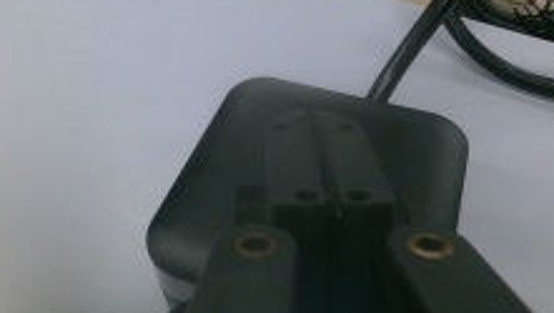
Between point (226, 184) and point (109, 304), the nearer to the camera turns out to be point (226, 184).
Between point (16, 254) and point (71, 93), the nearer to the camera turns out to be point (16, 254).
Between point (424, 143) and point (226, 78), the nearer to the camera turns out to be point (424, 143).
Point (279, 126) appears at a camera distance of 4.2 inches.
Point (226, 78) lies at a distance from point (109, 304) of about 4.0 inches.
